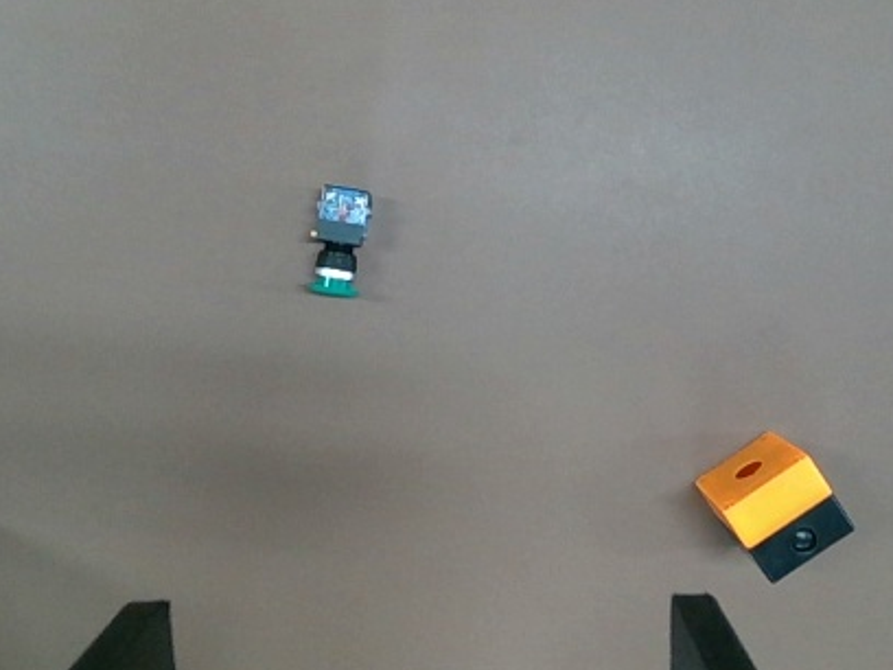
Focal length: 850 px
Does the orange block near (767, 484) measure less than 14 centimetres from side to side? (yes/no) yes
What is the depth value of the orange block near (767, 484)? 0.588 metres or so.
